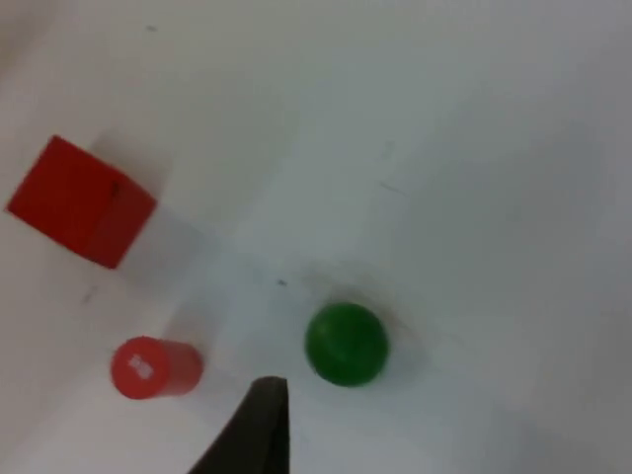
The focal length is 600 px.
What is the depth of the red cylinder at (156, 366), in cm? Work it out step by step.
True span ≈ 2.7 cm
Edge pixels: (153, 338), (160, 395)
Span in pixels = sqrt((160 - 153)^2 + (395 - 338)^2) = 57 px
Depth = focal length * true span / span in pixels = 600 * 2.7 / 57 = 28.4 cm
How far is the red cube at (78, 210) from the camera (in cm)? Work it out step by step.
True span ≈ 4.8 cm
Edge pixels: (58, 242), (107, 165)
Span in pixels = sqrt((107 - 58)^2 + (242 - 165)^2) = 91 px
Depth = focal length * true span / span in pixels = 600 * 4.8 / 91 = 31.6 cm
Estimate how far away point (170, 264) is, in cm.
35.9
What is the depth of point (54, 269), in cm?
36.2
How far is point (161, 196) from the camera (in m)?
0.37
